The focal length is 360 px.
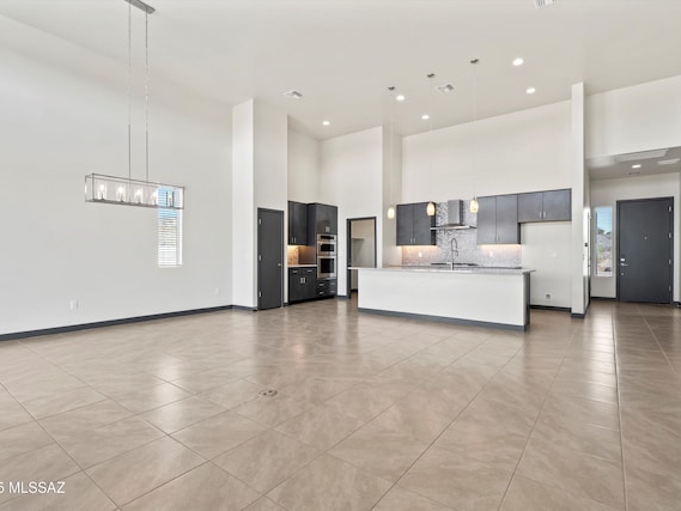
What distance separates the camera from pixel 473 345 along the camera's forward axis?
481cm

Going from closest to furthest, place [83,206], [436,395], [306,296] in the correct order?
[436,395], [83,206], [306,296]

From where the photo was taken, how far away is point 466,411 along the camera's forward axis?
2806mm

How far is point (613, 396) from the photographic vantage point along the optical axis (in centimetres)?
311

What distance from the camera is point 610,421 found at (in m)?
2.64

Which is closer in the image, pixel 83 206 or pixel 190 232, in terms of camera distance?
pixel 83 206

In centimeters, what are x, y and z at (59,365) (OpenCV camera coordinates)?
(-313, 122, 403)

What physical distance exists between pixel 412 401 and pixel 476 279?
3579 mm

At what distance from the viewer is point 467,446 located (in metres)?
2.28

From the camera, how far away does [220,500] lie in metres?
1.80

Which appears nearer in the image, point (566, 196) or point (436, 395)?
point (436, 395)

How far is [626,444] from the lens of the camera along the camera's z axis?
232cm

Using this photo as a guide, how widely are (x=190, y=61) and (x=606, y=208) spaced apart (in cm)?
1009

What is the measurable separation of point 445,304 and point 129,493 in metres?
5.39

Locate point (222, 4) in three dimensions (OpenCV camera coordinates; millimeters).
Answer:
(-1534, -3260, 4681)

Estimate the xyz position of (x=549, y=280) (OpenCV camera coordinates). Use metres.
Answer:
(4.55, 0.54, 7.77)

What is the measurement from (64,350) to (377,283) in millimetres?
5109

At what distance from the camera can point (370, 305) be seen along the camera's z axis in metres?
7.44

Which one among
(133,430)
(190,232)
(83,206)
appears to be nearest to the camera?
(133,430)

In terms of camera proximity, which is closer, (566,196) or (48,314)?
(48,314)

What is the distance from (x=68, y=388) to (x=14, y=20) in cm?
518

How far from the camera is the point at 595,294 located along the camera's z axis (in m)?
9.42

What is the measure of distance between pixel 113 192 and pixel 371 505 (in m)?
6.31
